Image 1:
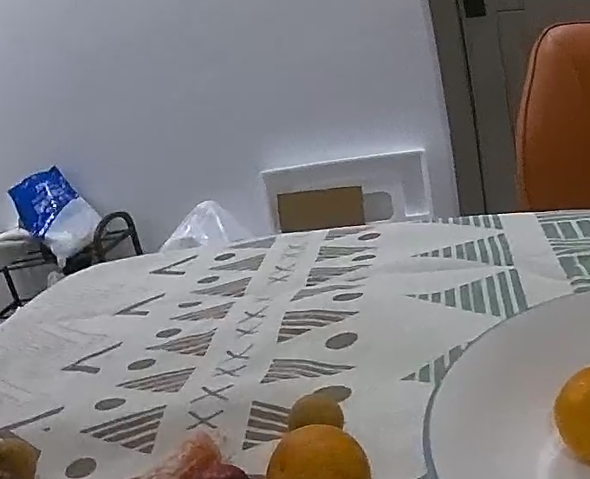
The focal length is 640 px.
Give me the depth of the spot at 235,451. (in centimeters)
I'd estimate 29.1 cm.
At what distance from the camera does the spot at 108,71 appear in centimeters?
The camera is 190.1 cm from the spot at 108,71.
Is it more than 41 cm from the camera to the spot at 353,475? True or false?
false
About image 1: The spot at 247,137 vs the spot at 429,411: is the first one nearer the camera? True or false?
false
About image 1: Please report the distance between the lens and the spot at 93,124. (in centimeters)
Estimated at 197.6 cm.
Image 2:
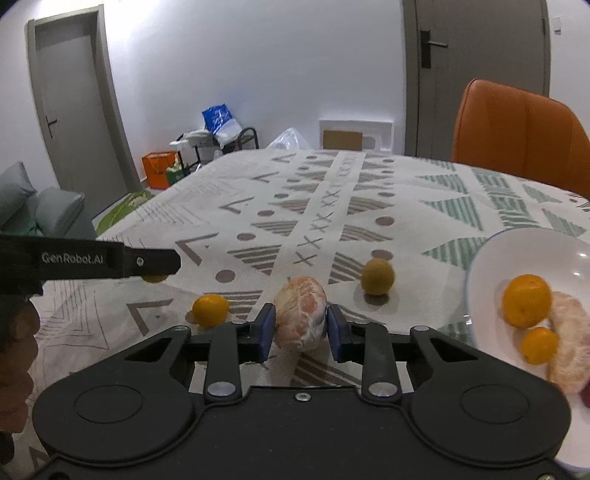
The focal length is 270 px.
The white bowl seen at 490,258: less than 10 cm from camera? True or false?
false
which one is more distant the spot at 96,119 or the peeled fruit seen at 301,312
The spot at 96,119 lies farther out.
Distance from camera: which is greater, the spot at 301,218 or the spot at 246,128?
The spot at 246,128 lies farther out.
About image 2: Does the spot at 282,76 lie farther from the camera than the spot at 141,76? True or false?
false
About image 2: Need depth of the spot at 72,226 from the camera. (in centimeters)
That's 108.8 cm.
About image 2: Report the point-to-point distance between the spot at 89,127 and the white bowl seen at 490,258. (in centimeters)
They're about 283.1 cm apart.
